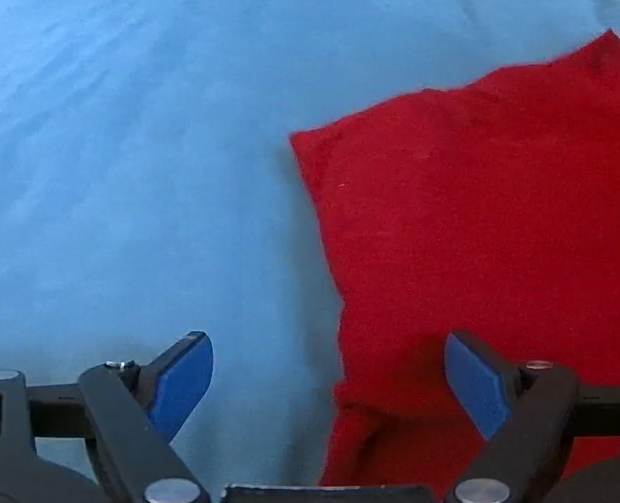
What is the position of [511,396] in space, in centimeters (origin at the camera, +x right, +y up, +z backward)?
(4.0, -2.9, -9.6)

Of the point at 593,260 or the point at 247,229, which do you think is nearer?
the point at 593,260

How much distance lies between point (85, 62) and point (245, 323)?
0.936 feet

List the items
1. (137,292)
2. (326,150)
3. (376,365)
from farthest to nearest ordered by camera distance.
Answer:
(326,150), (137,292), (376,365)

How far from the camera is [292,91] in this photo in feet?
0.942

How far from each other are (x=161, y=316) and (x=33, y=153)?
0.168 meters

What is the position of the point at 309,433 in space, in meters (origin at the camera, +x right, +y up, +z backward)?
(0.000, -0.058, -0.158)

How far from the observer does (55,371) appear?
0.182 metres

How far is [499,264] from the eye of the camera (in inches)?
7.09

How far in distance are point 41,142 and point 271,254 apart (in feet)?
0.612

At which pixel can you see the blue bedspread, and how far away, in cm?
[120,128], 28.8 cm

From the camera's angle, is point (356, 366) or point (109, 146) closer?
point (356, 366)

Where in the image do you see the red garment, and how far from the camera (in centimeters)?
[578,193], 19.6 centimeters

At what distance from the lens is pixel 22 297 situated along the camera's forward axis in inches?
8.22

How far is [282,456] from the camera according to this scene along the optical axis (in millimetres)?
154

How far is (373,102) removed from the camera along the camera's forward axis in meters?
0.269

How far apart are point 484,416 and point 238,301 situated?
0.362 ft

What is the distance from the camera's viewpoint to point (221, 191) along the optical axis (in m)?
0.238

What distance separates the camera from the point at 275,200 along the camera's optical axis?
0.228 meters
